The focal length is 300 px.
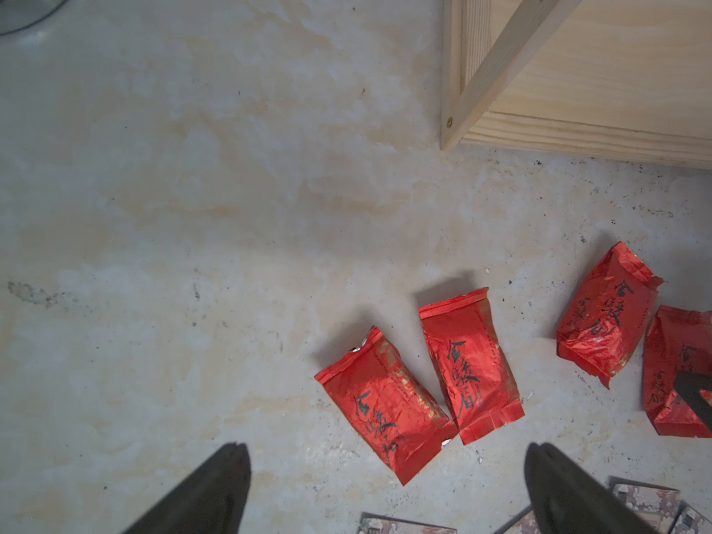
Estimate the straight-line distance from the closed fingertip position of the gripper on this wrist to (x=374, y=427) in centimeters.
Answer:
11.5

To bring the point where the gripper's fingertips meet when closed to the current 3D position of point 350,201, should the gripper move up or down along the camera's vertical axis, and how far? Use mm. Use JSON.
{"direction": "up", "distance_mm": 99}

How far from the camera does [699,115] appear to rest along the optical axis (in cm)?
22.8

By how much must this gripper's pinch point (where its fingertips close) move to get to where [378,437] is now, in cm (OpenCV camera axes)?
(0.8, 5.3, 10.4)

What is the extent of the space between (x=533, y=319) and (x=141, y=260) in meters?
0.292

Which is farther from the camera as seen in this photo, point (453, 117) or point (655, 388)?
point (655, 388)

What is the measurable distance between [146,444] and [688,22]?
0.505 metres

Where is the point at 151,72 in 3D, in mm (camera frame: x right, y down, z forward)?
(-134, -120, 216)

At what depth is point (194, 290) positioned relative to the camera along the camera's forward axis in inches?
8.37

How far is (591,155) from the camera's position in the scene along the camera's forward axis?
219 mm

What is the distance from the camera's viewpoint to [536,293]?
23.4 centimetres

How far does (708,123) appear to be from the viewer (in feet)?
0.748

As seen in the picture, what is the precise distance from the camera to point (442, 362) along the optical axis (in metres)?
0.207

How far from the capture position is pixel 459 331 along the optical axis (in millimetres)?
209

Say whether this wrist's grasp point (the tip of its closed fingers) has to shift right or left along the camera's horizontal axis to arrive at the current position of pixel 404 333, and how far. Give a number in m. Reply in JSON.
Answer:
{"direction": "right", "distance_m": 0.031}

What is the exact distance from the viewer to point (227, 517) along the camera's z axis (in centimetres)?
8.1

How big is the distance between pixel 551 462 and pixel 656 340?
0.256 m

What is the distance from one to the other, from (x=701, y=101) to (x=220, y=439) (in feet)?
1.463

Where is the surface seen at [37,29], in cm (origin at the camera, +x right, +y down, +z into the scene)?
(-19.6, -13.7, 21.1)

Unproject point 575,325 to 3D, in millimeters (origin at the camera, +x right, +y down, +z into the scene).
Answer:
(170, 42, 217)

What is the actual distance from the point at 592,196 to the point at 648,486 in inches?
9.62

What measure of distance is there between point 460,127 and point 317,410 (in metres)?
0.210

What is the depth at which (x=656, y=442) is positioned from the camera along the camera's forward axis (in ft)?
0.781

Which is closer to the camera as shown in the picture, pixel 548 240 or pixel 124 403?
pixel 124 403
